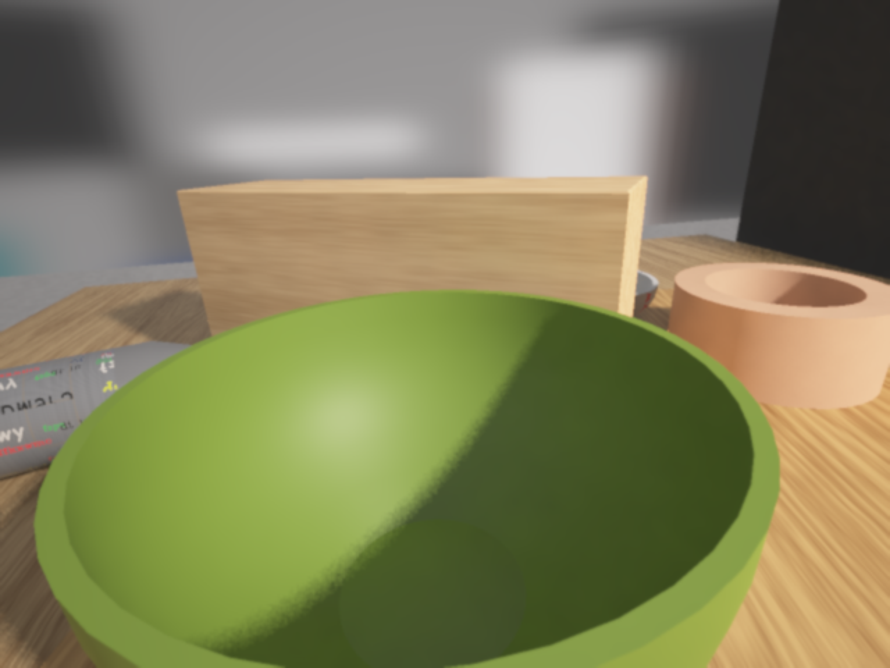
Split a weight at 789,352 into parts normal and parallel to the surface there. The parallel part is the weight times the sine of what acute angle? 90°.
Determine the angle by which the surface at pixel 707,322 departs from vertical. 0°.
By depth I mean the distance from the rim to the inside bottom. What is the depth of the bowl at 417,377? 7.3 cm.
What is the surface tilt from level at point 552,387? 67°.
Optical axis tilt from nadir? 68°.
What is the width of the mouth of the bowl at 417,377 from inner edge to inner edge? 14.7 cm.
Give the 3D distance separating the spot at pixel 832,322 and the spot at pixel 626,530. 16.5 cm.
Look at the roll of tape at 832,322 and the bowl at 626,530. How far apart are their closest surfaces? 11.8 cm.
